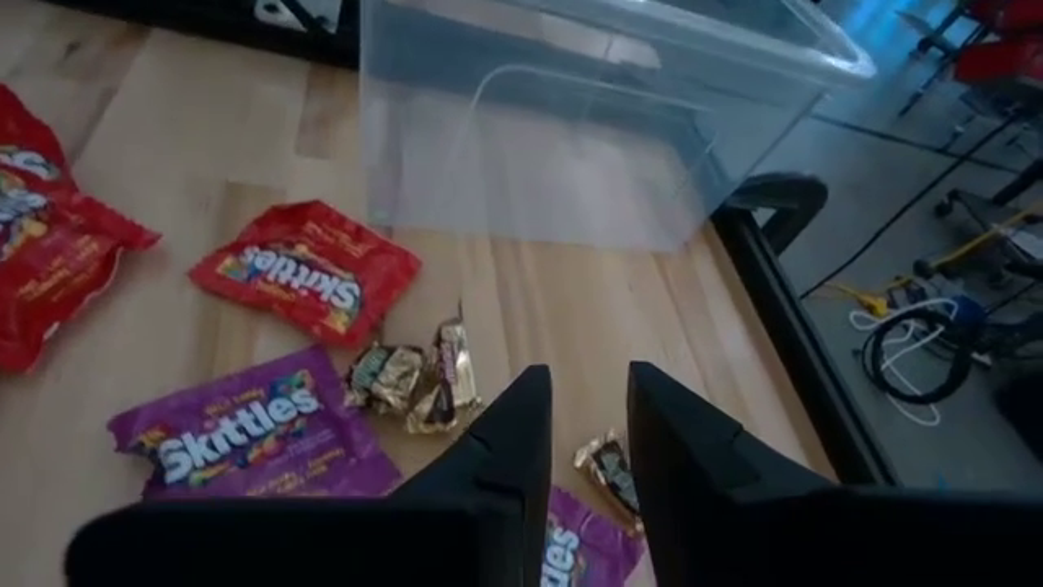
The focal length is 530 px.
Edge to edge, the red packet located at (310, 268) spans 7.8 centimeters.
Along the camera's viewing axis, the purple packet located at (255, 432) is 19.8 centimeters out.
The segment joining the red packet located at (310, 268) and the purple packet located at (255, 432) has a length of 8.0 centimeters.
